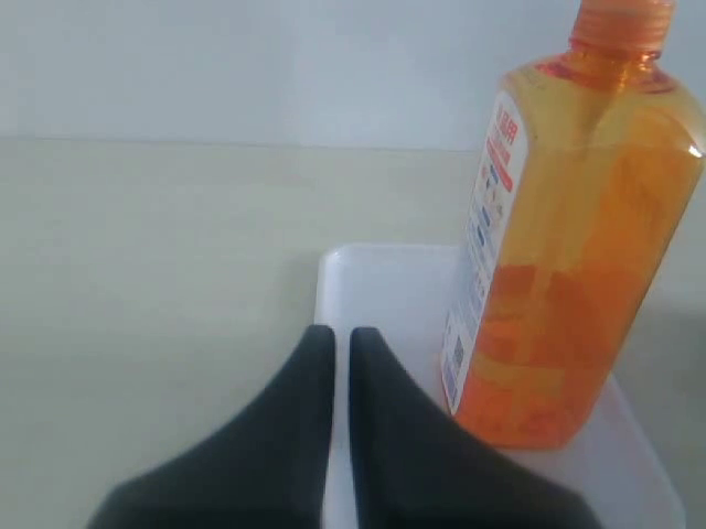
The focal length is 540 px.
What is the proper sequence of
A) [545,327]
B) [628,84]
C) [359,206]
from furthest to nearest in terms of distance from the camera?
[359,206] → [545,327] → [628,84]

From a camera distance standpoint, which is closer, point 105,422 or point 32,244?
point 105,422

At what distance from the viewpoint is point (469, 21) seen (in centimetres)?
61.4

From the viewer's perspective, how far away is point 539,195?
238 millimetres

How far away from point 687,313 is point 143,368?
42.2 cm

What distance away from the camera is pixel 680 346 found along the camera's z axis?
1.346ft

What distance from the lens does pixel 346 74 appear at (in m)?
0.649

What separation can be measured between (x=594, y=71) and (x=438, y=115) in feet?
1.498

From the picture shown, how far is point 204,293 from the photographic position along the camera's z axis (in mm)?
450

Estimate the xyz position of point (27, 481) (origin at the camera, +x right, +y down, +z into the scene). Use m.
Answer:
(-0.180, 0.134, 0.305)

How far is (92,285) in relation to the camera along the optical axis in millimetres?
454

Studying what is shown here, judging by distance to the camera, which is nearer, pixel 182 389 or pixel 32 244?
pixel 182 389

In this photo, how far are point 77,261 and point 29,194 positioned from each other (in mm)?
162

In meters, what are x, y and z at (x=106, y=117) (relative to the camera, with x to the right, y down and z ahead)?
(-0.303, -0.153, 0.681)

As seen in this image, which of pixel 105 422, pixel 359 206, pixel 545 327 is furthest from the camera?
pixel 359 206

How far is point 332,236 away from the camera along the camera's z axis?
532mm

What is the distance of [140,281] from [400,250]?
0.231 m

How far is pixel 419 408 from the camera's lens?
0.083 metres

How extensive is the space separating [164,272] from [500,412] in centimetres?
30.2

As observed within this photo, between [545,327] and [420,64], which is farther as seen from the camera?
[420,64]

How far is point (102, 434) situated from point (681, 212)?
0.335 meters

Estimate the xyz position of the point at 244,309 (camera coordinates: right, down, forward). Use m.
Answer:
(-0.085, 0.055, 0.434)

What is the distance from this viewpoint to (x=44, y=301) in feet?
1.431
